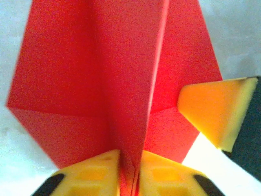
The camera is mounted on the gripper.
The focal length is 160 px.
From this vantage point, how far off is the spot at (239, 140)? 6.8 centimeters
From this vantage point, how far off is the spot at (192, 154)? 12.4 centimeters
From this vantage point, how far off is the spot at (240, 162)? 6.8 centimeters
From this vantage point, how far off is the paper plane at (82, 82)? 9.4 centimeters
